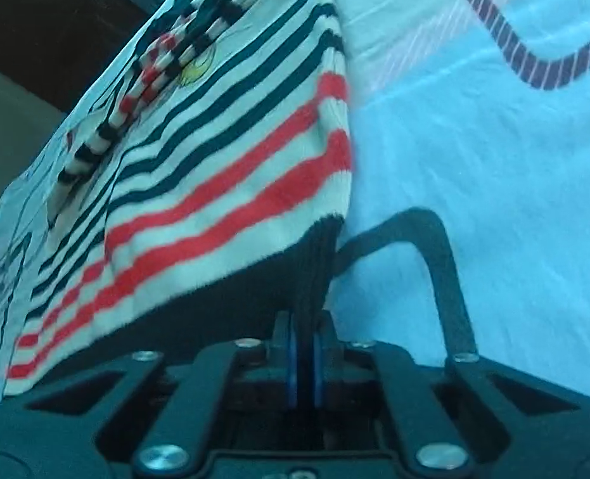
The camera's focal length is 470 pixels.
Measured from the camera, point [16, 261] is 26.8 in away.
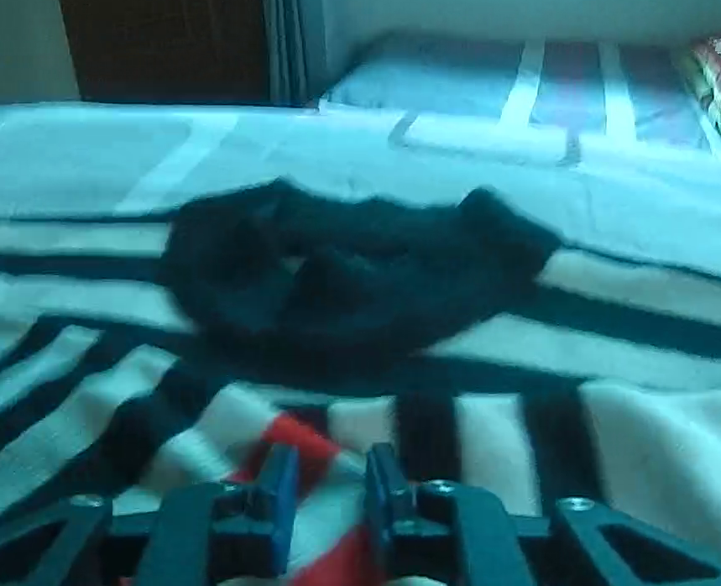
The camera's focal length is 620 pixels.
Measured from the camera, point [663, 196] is 10.9 in away.
